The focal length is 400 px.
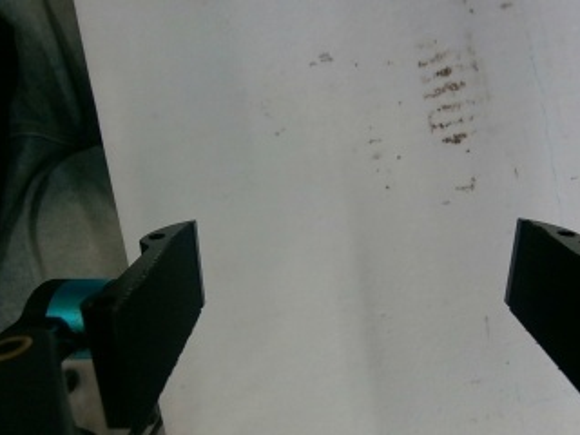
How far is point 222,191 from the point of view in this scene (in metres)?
0.277

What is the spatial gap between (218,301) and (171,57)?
6.82 inches

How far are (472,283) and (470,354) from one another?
49 mm

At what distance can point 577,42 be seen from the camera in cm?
25.1

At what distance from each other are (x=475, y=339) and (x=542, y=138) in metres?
0.145

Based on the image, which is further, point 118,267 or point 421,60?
point 118,267

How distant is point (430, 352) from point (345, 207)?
11.7 centimetres

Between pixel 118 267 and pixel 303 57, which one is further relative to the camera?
pixel 118 267

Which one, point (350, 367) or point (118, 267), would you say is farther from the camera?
point (118, 267)

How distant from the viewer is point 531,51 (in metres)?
0.254

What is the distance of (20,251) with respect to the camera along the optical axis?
38.3cm

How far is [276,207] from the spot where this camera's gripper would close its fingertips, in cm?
16.5

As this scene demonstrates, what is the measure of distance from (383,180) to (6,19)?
40.3 centimetres

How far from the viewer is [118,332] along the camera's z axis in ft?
0.220

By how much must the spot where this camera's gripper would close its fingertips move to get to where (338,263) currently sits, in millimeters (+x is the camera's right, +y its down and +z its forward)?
(18, 26, 160)

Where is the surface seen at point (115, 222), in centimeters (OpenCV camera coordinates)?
(-16.6, 0.4, 38.6)

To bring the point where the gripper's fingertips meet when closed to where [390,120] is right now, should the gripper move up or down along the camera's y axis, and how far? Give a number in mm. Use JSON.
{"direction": "up", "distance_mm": 72}

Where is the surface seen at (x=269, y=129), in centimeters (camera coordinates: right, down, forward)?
(-1.4, -6.0, 27.2)

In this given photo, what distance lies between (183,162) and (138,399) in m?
0.223

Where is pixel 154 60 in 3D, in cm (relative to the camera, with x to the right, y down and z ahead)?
(-9.3, -10.9, 27.8)

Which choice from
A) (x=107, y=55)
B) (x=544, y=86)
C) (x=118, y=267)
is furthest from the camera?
(x=118, y=267)

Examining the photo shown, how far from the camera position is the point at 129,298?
0.070 m

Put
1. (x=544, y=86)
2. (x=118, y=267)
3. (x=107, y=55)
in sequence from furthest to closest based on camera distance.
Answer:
(x=118, y=267) → (x=107, y=55) → (x=544, y=86)

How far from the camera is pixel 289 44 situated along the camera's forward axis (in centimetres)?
26.9

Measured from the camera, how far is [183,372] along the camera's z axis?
28.4 centimetres

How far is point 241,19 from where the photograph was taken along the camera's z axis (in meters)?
0.271

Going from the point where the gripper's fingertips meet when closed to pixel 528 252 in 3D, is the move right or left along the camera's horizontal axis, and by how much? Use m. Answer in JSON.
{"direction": "right", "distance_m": 0.043}
